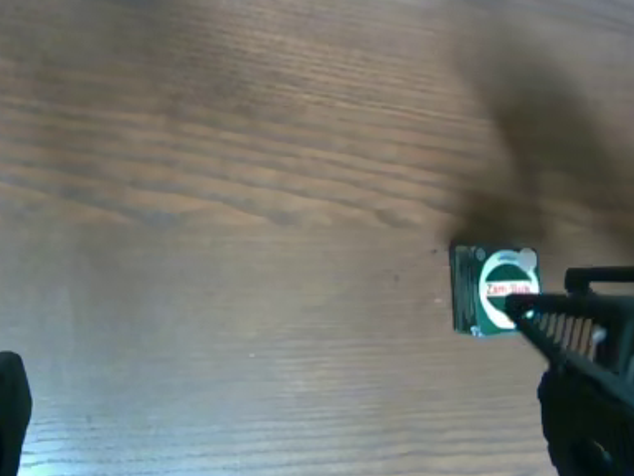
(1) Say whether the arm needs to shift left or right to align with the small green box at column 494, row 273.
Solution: right
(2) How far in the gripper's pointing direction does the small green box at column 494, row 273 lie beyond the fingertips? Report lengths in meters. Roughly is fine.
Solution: 0.25
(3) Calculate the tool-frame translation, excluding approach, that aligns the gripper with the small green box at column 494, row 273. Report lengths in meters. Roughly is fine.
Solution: right 0.15; down 0.15
